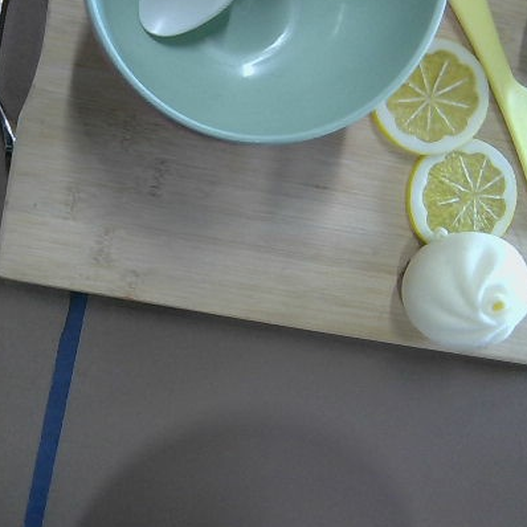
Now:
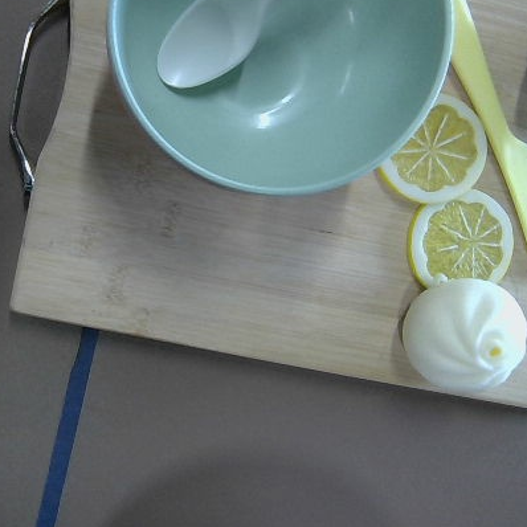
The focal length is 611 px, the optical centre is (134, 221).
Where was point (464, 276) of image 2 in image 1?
[465, 229]
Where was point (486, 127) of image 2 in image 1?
[488, 73]
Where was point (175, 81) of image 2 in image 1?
[157, 29]
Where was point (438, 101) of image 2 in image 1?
[437, 45]
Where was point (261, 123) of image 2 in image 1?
[250, 71]
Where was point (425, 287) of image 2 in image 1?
[425, 243]
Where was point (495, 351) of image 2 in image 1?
[498, 306]
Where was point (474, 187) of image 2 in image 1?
[476, 137]
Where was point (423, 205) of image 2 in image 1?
[422, 157]
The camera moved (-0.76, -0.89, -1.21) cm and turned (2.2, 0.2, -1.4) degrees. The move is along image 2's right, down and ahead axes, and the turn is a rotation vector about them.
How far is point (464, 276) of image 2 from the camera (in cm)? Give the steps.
Same point in image 1: (465, 229)
Lens distortion: small
Without the rotation = (465, 229) rotated by (-2.2, -0.2, 1.4) degrees = (462, 261)
Parallax in y = 261 - 276 = -15 px
Pixels from centre = 261 - 221 = 40 px
Depth = (focal length · move down - pixels from centre · move ahead) / parallax = (611 · (-0.89) - 40 · (-1.21)) / (-15) = (-543.79 - (-48.4)) / (-15) = -495.39 / (-15) = 33.0 cm
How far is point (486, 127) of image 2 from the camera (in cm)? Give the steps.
Same point in image 1: (488, 73)
Lens distortion: small
Without the rotation = (488, 73) rotated by (-2.2, -0.2, 1.4) degrees = (485, 106)
Parallax in y = 106 - 127 = -21 px
Pixels from centre = 106 - 221 = -115 px
Depth = (focal length · move down - pixels from centre · move ahead) / parallax = (611 · (-0.89) - (-115) · (-1.21)) / (-21) = (-543.79 - 139.15) / (-21) = -682.94 / (-21) = 32.5 cm
